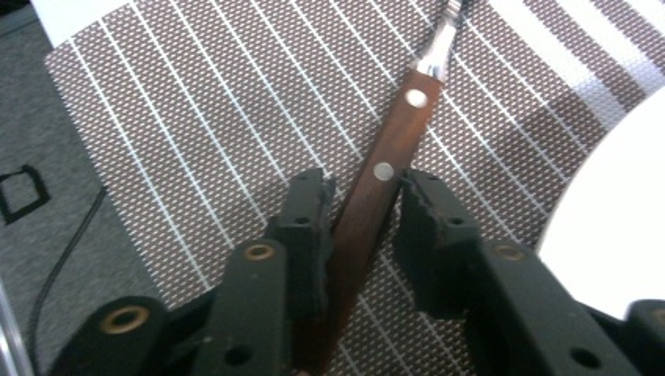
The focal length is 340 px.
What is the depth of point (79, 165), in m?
0.75
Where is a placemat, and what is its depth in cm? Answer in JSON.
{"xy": [228, 94], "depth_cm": 11.6}
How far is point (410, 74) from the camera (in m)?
0.12
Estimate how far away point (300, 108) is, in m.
0.12
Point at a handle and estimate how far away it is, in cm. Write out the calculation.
Location: (372, 193)
Edge pixels: (341, 213), (380, 228)
Apparent size = √((380 - 341)² + (228 - 213)²) = 42 px
Physical size ≈ 1.2 cm
Distance = focal length × physical size / apparent size = 340 × 1.2 / 42 = 9.7 cm
